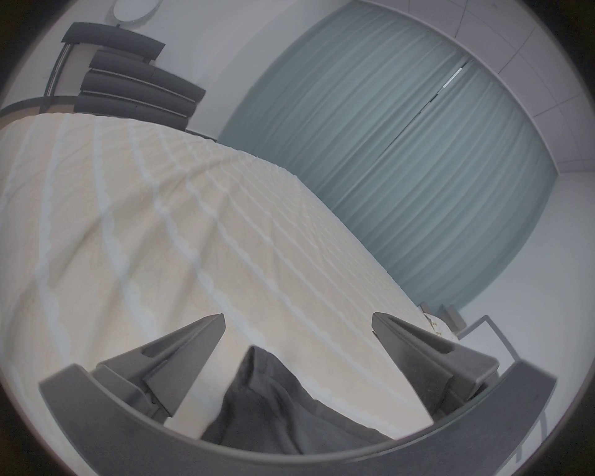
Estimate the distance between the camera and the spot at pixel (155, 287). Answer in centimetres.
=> 10.9 cm
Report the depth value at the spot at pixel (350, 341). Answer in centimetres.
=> 24.3 cm
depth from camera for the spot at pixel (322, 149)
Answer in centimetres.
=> 134.3 cm
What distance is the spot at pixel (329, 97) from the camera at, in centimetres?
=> 120.9 cm
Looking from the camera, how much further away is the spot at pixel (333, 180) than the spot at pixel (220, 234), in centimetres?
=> 114.9 cm
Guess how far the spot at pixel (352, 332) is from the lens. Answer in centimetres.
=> 26.5 cm
